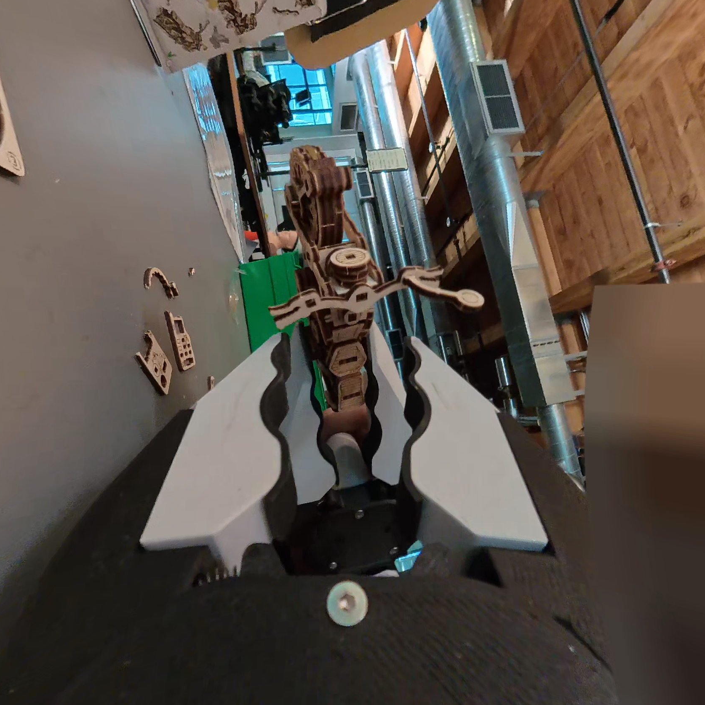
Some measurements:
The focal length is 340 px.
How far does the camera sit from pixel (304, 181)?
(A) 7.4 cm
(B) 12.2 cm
(B) 12.2 cm
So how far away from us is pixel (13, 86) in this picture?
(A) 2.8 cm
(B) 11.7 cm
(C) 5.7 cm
(B) 11.7 cm
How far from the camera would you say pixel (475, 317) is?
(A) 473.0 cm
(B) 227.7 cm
(A) 473.0 cm
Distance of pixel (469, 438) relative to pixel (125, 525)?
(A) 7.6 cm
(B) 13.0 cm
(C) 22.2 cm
(A) 7.6 cm
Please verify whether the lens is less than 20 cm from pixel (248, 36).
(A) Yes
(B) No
(B) No
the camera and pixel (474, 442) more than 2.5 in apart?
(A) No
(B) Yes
(B) Yes
